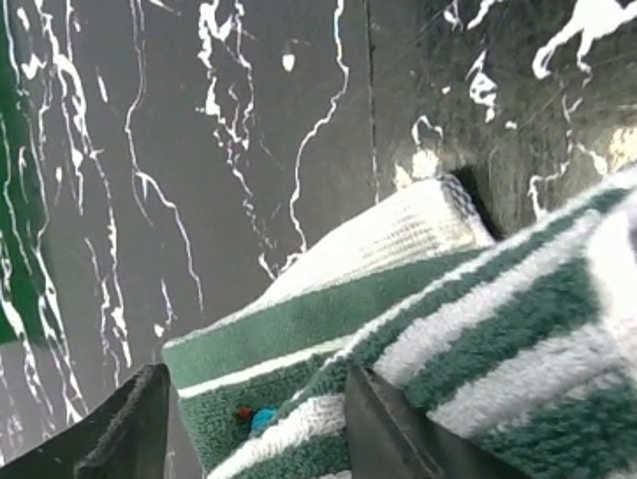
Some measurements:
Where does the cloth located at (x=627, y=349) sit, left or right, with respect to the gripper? right
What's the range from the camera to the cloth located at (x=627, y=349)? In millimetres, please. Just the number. 96
